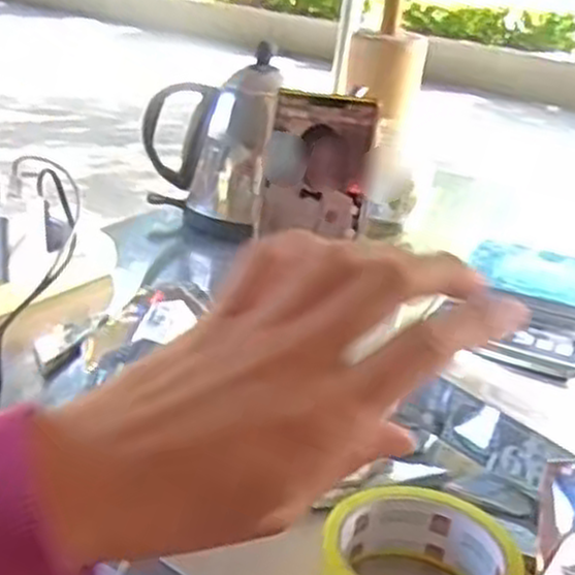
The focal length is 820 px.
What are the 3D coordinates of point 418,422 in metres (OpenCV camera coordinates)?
(0.080, 0.083, 0.504)

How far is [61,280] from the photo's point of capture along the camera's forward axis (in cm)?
64.8

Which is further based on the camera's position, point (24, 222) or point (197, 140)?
point (197, 140)

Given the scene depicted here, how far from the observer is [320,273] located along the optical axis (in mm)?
268

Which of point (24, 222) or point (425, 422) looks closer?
point (425, 422)

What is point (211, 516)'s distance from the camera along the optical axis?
254mm

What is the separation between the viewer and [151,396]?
25.9 centimetres

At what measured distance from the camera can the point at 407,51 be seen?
82.8 centimetres

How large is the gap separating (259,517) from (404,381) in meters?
0.06

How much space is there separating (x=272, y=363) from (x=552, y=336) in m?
0.43

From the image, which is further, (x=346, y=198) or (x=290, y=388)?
(x=346, y=198)

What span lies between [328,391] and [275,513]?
46 millimetres

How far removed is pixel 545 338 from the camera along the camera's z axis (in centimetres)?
63.2

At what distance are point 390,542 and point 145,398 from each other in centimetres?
21.2

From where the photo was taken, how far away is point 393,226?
795 mm

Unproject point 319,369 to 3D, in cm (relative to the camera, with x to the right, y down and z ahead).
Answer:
(1.0, 2.5, 25.4)

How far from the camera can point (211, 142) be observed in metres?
0.78

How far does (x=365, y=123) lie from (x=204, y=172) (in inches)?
10.45

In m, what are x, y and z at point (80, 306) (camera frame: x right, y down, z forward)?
(-0.174, 0.015, 0.677)

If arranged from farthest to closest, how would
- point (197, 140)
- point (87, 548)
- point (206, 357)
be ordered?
point (197, 140) → point (206, 357) → point (87, 548)

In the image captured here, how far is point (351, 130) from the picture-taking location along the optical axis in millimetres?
553

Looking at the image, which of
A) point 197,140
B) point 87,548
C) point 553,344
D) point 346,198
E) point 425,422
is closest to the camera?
point 87,548

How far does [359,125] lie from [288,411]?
0.34 metres
